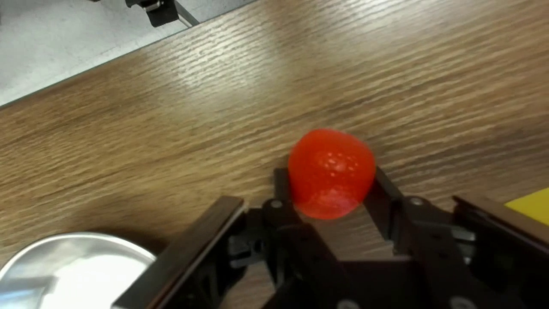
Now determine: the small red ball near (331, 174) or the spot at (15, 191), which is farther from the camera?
It would be the spot at (15, 191).
